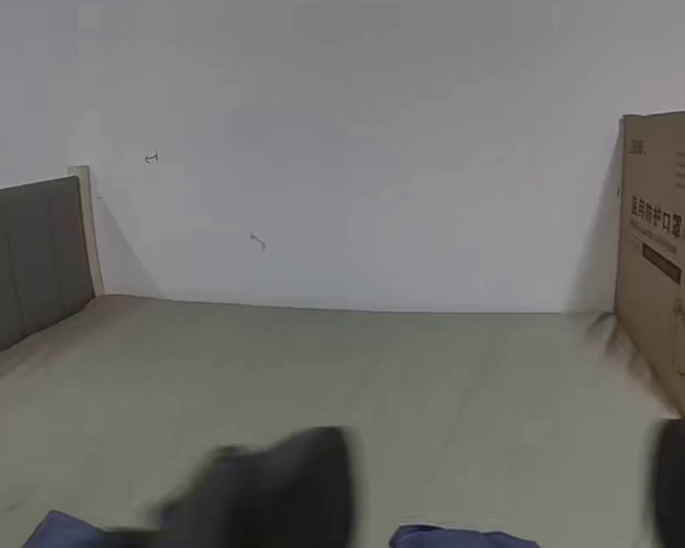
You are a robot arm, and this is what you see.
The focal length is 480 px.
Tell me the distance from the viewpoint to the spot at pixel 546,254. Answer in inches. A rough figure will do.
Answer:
43in.
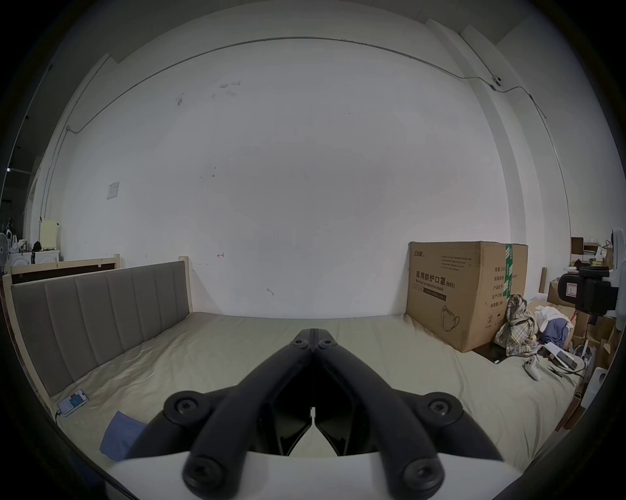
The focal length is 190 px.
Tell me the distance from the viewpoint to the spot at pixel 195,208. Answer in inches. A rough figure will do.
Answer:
43in.
